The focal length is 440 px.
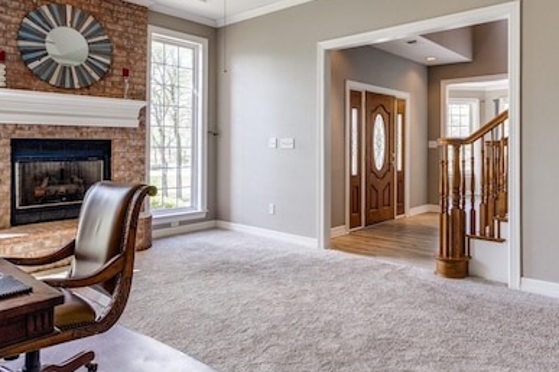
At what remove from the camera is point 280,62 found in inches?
208

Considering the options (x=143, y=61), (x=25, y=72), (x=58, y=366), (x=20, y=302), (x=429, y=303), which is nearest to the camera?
(x=20, y=302)

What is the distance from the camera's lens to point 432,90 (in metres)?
7.46

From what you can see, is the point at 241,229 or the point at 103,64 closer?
the point at 103,64

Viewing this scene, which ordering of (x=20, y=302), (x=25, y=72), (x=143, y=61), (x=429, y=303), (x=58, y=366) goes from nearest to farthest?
1. (x=20, y=302)
2. (x=58, y=366)
3. (x=429, y=303)
4. (x=25, y=72)
5. (x=143, y=61)

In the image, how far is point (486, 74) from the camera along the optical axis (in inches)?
265

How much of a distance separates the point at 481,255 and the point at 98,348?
307 centimetres

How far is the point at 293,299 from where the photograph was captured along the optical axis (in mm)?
3491

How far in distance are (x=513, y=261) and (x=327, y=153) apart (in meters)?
2.22

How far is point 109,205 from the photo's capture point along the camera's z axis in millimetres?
2277

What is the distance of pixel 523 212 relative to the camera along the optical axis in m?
3.42

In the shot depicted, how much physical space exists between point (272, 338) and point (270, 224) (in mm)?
2786

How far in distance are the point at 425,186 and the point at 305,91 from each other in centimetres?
363

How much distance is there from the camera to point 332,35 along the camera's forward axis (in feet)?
15.4

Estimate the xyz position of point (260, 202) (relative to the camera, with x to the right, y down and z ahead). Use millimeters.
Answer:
(-219, 193, 5689)

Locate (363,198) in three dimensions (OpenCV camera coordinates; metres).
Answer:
(1.23, 0.16, 6.27)

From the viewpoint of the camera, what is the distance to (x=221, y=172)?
619 cm

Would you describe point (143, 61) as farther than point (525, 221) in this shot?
Yes

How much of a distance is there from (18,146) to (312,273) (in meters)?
3.20

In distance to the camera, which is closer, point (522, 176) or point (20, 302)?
point (20, 302)

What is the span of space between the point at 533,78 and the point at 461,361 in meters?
2.25

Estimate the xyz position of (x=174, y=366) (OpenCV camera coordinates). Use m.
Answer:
(-0.56, 0.97, 2.55)

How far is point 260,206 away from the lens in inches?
224
